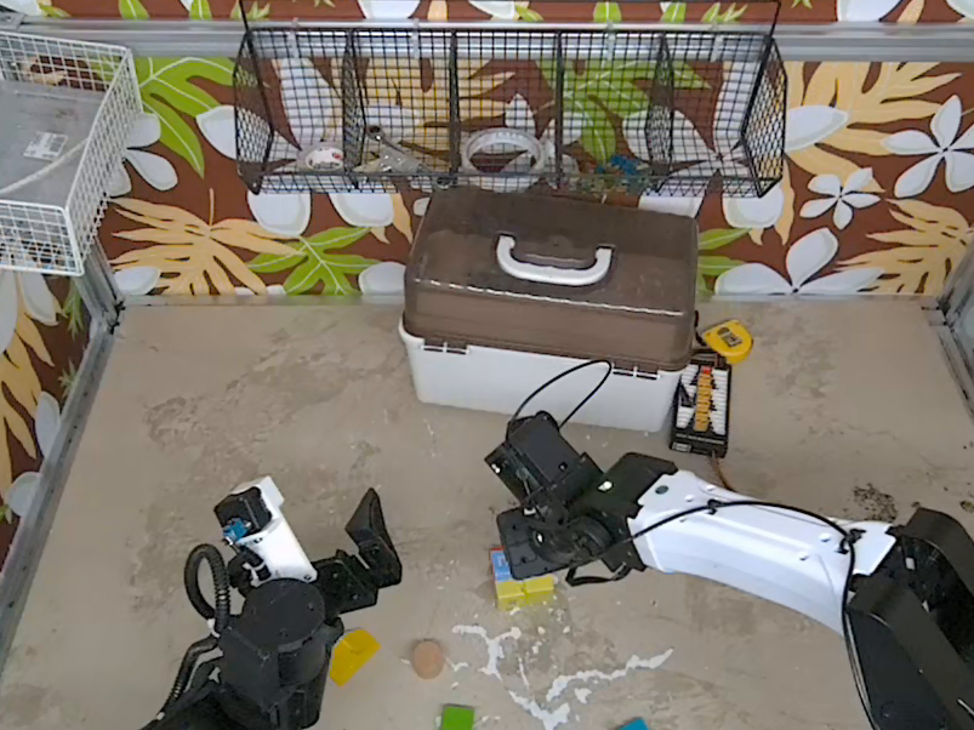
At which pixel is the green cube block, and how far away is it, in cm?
(456, 722), 87.1 cm
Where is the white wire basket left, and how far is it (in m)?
(15, 150), 0.873 m
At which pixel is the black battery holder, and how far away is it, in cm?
(702, 400), 110.3 cm
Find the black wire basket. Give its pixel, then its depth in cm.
(457, 96), 98.5 cm
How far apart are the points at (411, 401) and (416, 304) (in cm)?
15.3
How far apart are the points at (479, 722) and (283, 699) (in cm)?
29.3
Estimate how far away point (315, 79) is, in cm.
97.9
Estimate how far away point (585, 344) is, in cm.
96.5
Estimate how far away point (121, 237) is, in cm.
117.9
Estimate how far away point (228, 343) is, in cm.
119.1
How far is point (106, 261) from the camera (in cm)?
121.5
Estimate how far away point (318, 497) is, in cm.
103.3
